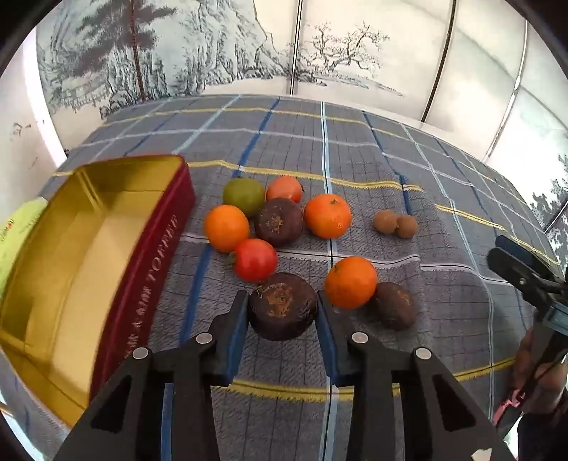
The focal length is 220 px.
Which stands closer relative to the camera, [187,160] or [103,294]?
[103,294]

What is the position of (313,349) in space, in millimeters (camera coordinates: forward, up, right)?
(132, -72, 21)

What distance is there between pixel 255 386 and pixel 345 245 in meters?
0.134

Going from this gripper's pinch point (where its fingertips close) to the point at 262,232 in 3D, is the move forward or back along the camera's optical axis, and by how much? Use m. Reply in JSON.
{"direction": "forward", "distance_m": 0.037}

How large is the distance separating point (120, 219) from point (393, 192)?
31.5cm

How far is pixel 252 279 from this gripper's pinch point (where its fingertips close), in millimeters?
29

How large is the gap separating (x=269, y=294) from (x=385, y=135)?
16.04 inches

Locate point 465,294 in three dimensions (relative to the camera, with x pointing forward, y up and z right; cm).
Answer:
(15.9, -5.4, 18.5)

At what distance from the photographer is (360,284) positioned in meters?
0.129

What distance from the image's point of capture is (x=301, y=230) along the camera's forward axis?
0.173 m

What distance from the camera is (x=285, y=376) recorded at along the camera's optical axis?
120mm

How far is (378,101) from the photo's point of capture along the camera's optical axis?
1.888 feet

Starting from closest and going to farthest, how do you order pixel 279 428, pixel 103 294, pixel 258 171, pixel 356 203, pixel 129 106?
pixel 279 428 < pixel 103 294 < pixel 356 203 < pixel 258 171 < pixel 129 106

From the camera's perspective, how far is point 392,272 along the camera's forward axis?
17.2 cm

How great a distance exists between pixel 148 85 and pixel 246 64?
325 mm

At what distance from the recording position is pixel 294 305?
0.101 m

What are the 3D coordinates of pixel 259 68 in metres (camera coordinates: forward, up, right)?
(0.509, 0.522, -0.071)

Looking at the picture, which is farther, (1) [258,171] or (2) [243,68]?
(2) [243,68]

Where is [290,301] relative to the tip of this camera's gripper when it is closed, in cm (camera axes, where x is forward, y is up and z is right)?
(-2.8, 0.6, 0.4)

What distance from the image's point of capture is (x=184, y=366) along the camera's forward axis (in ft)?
0.195

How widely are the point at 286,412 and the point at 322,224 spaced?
0.140 meters

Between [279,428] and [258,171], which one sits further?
[258,171]

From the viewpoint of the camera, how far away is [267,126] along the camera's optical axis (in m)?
0.326

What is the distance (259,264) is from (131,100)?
2.556ft

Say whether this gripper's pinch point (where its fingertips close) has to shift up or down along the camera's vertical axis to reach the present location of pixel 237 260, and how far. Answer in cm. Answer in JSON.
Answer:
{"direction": "up", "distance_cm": 2.2}

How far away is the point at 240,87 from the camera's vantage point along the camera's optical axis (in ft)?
1.809

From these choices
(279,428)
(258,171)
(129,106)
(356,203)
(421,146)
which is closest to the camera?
(279,428)
